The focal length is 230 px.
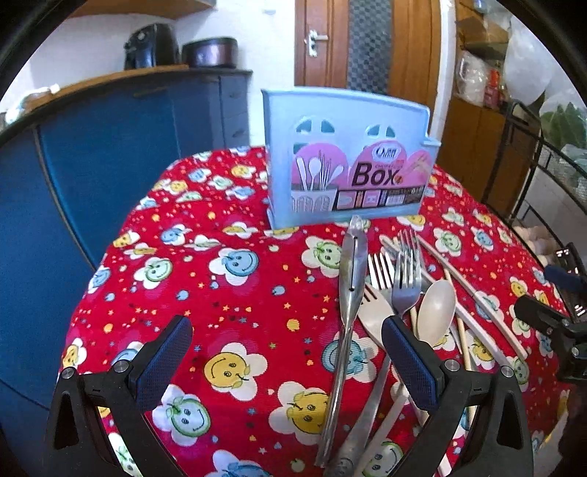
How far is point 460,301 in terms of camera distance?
0.509 ft

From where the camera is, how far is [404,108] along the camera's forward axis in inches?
5.97

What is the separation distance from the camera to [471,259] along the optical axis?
0.625 feet

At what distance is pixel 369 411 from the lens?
0.101 metres

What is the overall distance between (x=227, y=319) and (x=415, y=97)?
150.2 centimetres

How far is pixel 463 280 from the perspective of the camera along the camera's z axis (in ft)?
0.541

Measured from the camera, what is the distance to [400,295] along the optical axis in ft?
0.519

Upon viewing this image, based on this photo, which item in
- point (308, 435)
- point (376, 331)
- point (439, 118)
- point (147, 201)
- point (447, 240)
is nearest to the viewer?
point (308, 435)

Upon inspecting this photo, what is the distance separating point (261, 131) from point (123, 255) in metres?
1.368

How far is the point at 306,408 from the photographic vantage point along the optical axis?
10.6 cm

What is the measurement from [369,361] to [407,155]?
187mm

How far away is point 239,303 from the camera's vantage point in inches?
6.34

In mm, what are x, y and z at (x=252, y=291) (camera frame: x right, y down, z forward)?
(-28, 30, 168)

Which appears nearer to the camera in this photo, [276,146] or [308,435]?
[308,435]

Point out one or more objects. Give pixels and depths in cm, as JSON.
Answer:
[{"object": "light blue utensil box", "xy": [344, 158], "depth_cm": 17.9}, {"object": "red smiley-flower tablecloth", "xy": [228, 279], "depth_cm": 17.0}, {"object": "beige fork", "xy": [374, 311], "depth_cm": 14.9}, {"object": "beige spoon", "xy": [436, 311], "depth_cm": 13.5}, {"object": "blue cabinet", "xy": [110, 139], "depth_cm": 36.3}, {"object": "steel knife", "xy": [349, 294], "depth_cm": 15.4}]

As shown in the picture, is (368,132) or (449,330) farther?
(368,132)

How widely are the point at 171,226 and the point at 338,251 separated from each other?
0.637 ft

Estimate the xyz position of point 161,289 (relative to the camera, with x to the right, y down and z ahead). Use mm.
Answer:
(-103, 30, 161)
